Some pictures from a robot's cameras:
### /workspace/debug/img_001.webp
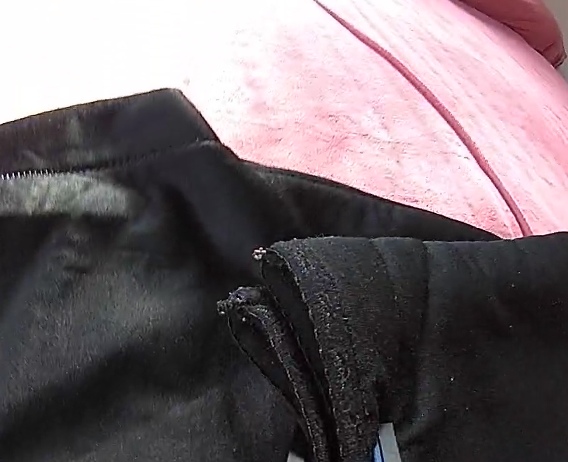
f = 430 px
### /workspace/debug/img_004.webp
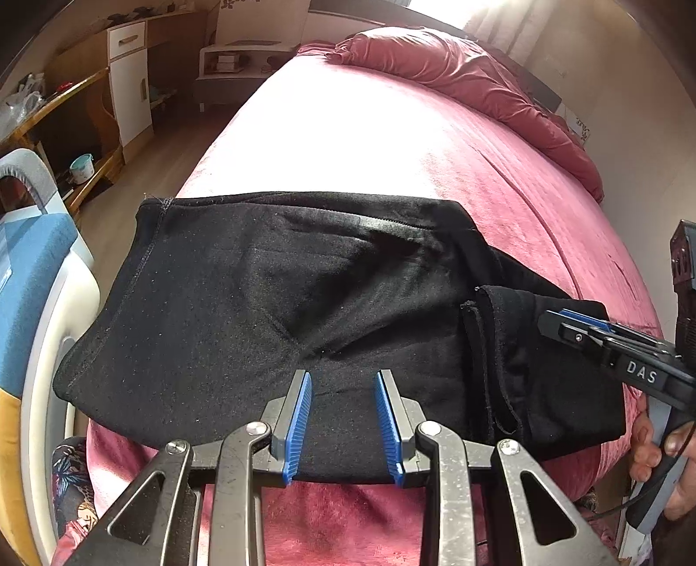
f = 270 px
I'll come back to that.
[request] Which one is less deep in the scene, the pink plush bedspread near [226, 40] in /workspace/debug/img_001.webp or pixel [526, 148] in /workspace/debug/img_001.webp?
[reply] The pink plush bedspread near [226, 40] in /workspace/debug/img_001.webp.
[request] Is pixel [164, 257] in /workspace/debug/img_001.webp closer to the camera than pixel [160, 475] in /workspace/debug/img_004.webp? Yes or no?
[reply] No.
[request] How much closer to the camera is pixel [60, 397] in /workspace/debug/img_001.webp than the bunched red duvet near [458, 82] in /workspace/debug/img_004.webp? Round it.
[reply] 27 inches.
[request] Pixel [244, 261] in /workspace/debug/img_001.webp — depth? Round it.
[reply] 7 inches.
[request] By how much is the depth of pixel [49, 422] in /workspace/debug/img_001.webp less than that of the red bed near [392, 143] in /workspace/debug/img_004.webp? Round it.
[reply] 12 inches.
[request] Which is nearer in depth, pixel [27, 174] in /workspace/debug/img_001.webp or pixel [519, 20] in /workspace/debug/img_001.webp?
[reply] Pixel [27, 174] in /workspace/debug/img_001.webp.
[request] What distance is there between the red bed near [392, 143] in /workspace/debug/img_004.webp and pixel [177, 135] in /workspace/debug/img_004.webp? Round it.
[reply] 50 inches.
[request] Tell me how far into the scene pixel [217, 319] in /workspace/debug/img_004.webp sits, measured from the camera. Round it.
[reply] 7 inches.
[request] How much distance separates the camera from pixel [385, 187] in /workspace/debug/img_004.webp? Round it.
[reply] 13 inches.
